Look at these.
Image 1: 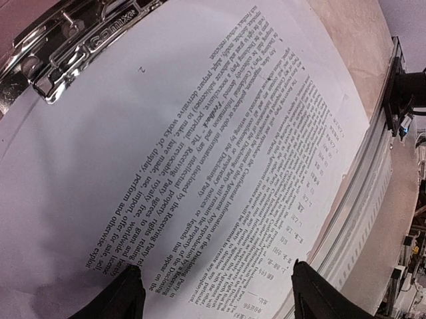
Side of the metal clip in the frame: left.
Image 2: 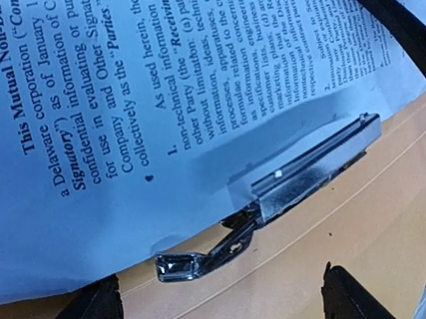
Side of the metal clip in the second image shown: right.
